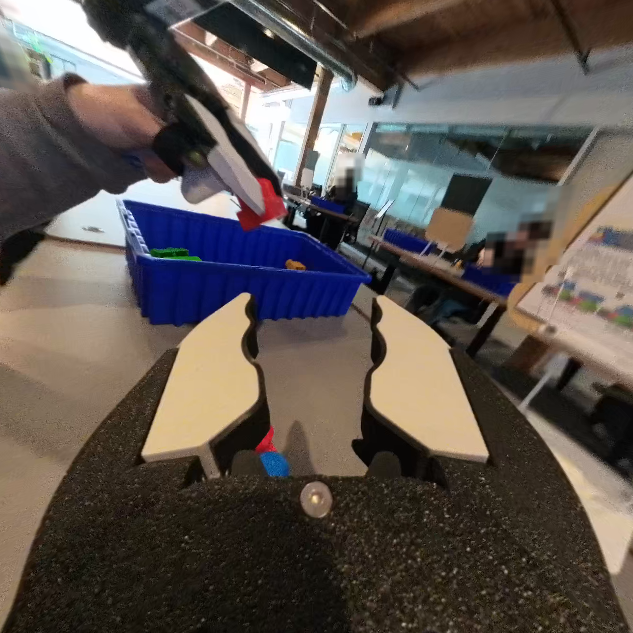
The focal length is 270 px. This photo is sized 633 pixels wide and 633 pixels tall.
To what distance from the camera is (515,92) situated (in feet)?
11.001

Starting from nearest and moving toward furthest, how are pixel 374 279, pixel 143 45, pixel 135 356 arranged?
1. pixel 143 45
2. pixel 135 356
3. pixel 374 279

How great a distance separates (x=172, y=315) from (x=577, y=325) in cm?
53.5

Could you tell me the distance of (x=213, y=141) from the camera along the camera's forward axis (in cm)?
19.7

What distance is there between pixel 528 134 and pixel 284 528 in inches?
191.57

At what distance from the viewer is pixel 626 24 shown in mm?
2515

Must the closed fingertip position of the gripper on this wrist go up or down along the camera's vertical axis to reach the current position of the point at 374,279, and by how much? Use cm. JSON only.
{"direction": "up", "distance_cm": 36.6}

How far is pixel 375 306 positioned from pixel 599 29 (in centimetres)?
475.4

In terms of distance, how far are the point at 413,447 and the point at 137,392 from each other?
74 mm

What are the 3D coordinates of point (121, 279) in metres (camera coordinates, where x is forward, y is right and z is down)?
(0.435, -0.320, -0.060)

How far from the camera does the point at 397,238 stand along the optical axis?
2223mm

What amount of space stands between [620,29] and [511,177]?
1378 millimetres

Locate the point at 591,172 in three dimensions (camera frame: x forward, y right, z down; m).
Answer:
(2.837, 2.943, -1.538)

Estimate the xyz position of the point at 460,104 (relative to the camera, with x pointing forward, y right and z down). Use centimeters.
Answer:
(393.4, 213.2, -314.7)

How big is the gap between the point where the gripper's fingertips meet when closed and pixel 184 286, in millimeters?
271

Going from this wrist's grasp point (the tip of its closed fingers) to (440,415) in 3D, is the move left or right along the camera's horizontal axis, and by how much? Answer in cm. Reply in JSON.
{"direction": "right", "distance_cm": 3.2}

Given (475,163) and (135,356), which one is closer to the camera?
(135,356)

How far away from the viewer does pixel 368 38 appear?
14.461 ft

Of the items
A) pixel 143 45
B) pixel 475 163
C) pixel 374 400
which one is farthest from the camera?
pixel 475 163

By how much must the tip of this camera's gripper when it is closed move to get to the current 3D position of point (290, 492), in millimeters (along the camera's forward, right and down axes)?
(-93, -4, 43)

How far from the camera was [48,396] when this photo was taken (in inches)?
9.20

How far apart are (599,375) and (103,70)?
810.1 centimetres

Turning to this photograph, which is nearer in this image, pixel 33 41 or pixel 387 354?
pixel 387 354

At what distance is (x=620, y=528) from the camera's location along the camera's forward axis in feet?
1.014

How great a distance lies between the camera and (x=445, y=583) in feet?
0.129

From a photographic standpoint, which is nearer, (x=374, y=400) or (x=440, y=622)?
(x=440, y=622)

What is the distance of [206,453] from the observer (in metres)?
0.060
